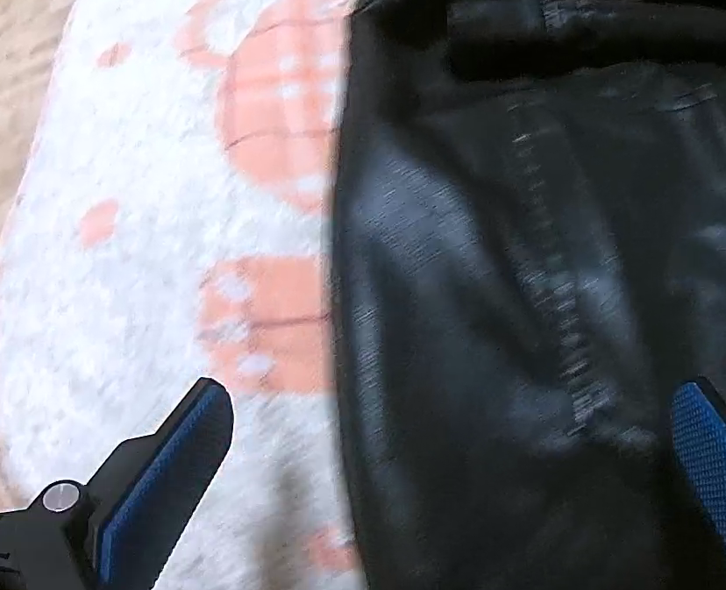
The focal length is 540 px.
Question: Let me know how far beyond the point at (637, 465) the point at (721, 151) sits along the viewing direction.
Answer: 1.3 inches

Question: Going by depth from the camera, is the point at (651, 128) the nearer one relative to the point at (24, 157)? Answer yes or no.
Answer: Yes

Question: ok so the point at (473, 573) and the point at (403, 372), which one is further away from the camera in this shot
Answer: The point at (403, 372)

